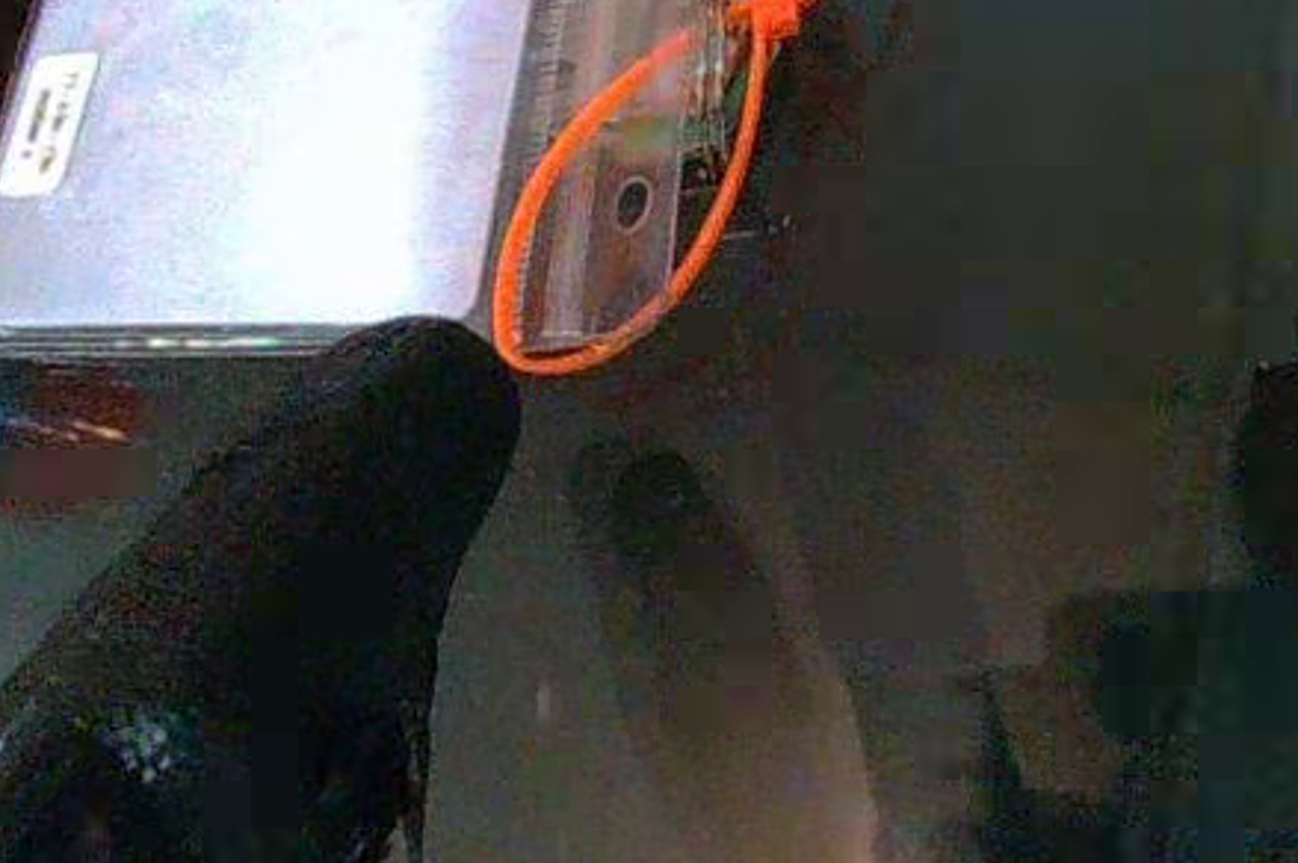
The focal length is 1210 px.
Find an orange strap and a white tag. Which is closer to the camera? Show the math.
Orange strap: pixel (767, 13), depth ≈ 12.9 cm
White tag: pixel (57, 84), depth ≈ 16.5 cm
Comparison: 12.9 < 16.5
Closer: orange strap
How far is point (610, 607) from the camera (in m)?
0.122
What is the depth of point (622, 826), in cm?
11.7
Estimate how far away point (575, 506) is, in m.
0.126
